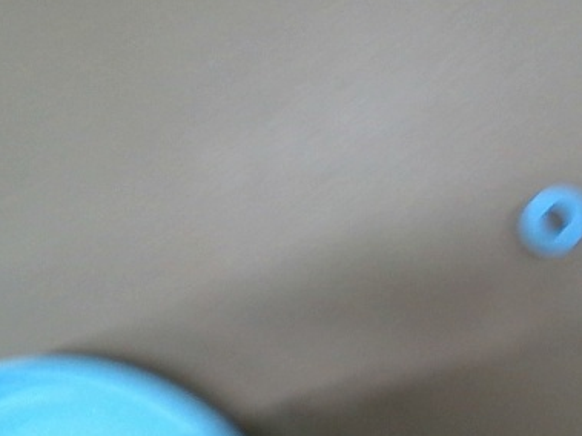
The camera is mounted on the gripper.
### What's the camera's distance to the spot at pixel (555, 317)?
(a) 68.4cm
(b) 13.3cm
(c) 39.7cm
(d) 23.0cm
d

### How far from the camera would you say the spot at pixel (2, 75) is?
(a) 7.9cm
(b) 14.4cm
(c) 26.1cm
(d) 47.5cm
c

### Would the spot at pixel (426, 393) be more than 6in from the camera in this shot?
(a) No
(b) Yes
b

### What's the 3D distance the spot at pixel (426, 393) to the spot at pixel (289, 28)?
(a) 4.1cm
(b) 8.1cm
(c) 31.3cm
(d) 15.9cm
d

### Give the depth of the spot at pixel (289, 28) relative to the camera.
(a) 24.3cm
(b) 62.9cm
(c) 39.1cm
a

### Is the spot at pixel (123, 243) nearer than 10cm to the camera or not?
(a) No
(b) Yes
a

